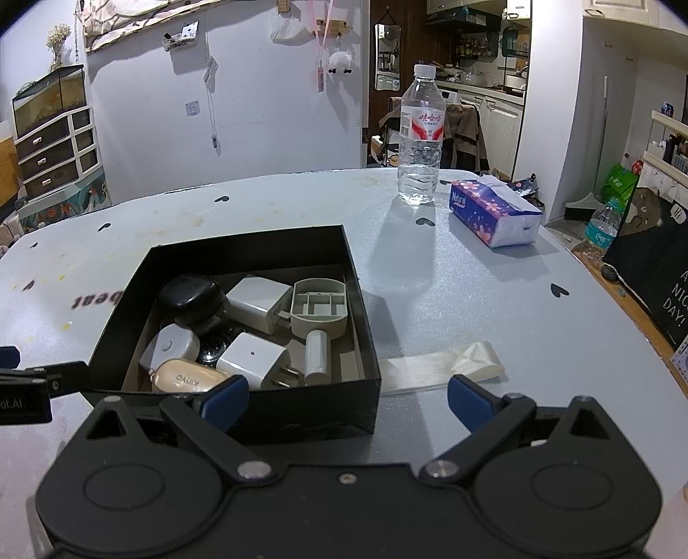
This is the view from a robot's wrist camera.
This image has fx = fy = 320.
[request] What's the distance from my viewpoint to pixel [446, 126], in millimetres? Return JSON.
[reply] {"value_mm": 1131}
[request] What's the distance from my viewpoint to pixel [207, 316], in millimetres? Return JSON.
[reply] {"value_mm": 247}
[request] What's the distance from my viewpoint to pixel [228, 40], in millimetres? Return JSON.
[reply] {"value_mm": 807}
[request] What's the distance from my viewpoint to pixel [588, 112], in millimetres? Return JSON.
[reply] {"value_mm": 1060}
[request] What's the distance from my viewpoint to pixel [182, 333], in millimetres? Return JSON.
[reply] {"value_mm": 236}
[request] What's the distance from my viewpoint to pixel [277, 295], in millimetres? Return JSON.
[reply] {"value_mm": 271}
